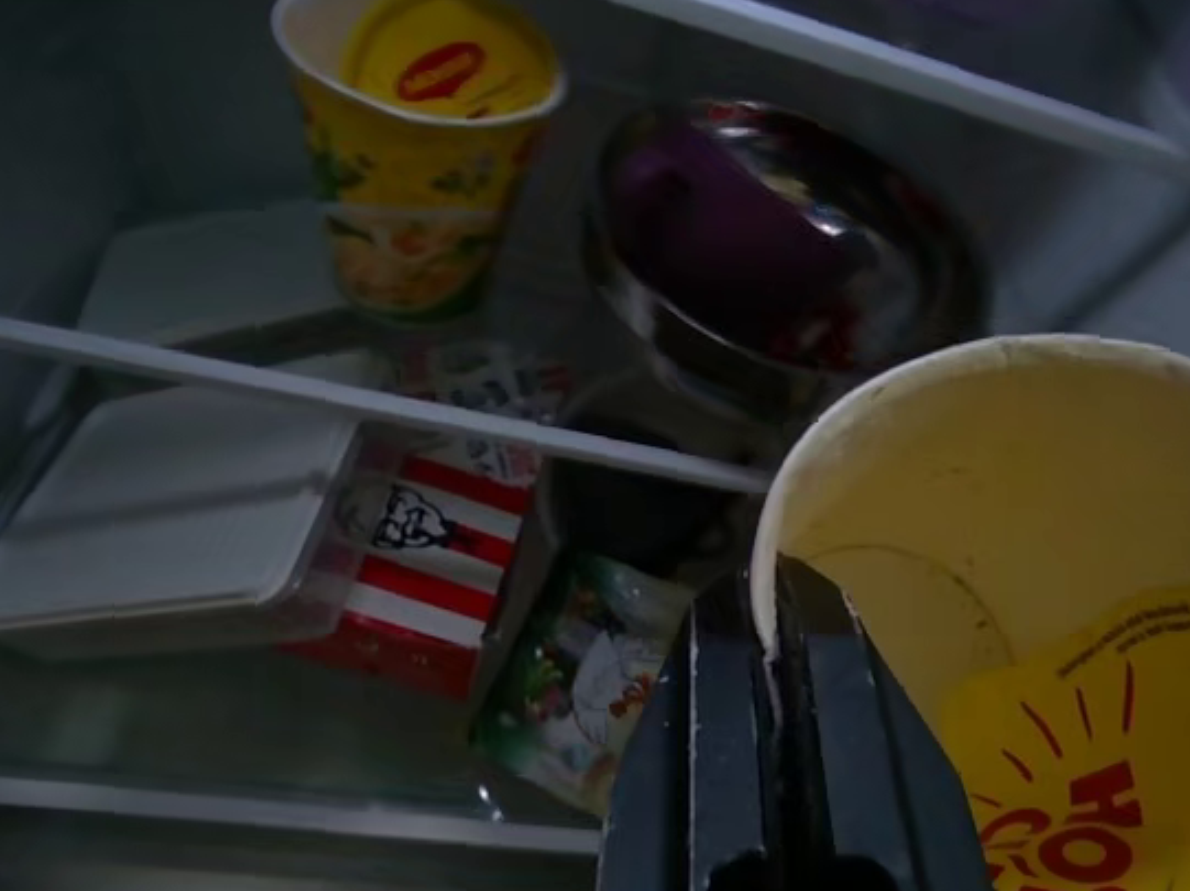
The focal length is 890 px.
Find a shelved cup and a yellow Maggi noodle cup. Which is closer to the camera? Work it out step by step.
Shelved cup: at (421, 137), depth ~ 31.3 cm
Yellow Maggi noodle cup: at (1074, 654), depth ~ 14.4 cm
Depths: 14.4 < 31.3
Answer: yellow Maggi noodle cup
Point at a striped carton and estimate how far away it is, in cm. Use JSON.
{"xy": [425, 555], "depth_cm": 50.8}
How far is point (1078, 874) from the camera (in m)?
0.132
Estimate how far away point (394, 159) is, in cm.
32.0
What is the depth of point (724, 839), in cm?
6.9
